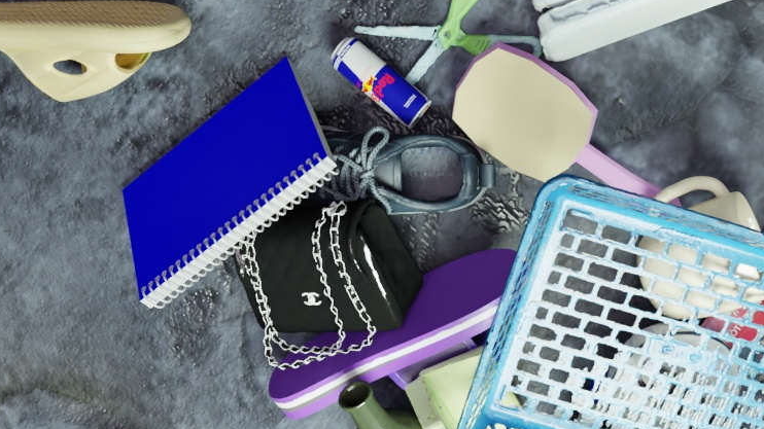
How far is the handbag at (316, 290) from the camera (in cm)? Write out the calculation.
Edges: (252, 307), (412, 255)
True size across the view ≈ 14.8 cm
Size in the image = √((412 − 252)² + (307 − 255)²) = 168 px
Focal length ≈ 940 px
Distance = focal length × true size ÷ size in the image = 940 × 14.8 ÷ 168 = 82.8 cm
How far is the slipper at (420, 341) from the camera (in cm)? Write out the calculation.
Edges: (278, 407), (515, 256)
True size across the view ≈ 26.1 cm
Size in the image = √((515 − 278)² + (407 − 256)²) = 281 px
Distance = focal length × true size ÷ size in the image = 940 × 26.1 ÷ 281 = 87.3 cm
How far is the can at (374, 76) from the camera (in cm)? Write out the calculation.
Edges: (336, 45), (421, 117)
True size across the view ≈ 10.0 cm
Size in the image = √((421 − 336)² + (117 − 45)²) = 111 px
Distance = focal length × true size ÷ size in the image = 940 × 10.0 ÷ 111 = 84.7 cm
